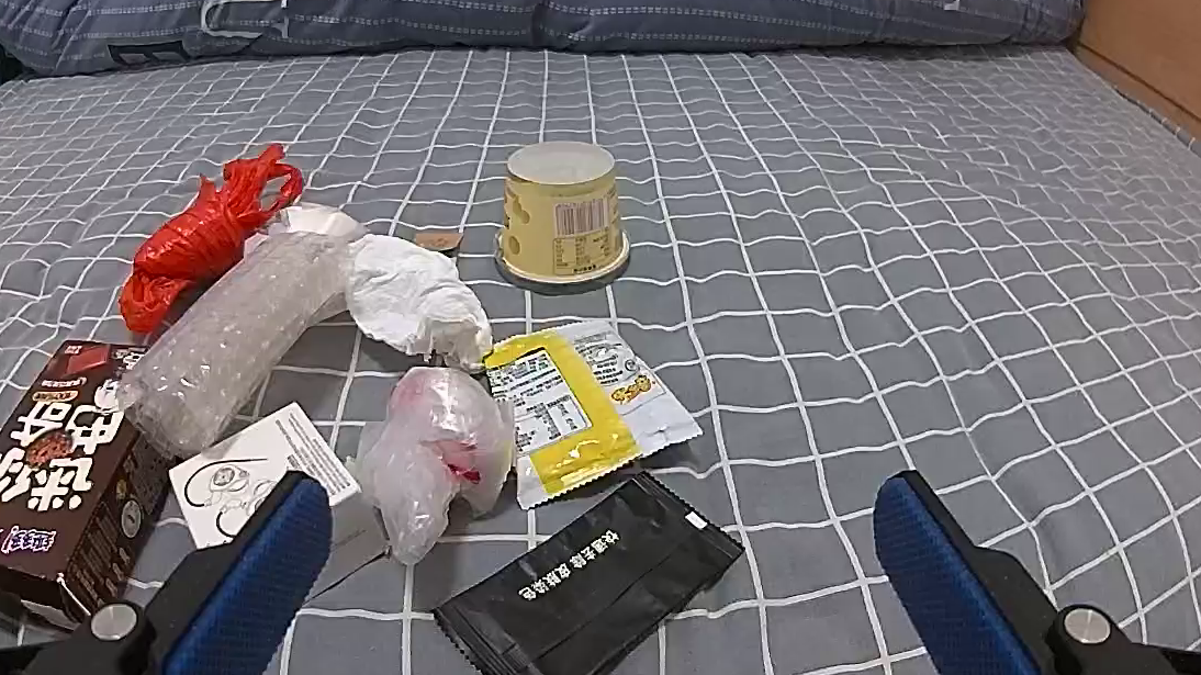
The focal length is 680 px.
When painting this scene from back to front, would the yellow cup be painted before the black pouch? Yes
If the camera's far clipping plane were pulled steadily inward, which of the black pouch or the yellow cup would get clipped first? The yellow cup
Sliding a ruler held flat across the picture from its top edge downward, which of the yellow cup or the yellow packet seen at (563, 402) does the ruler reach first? The yellow cup
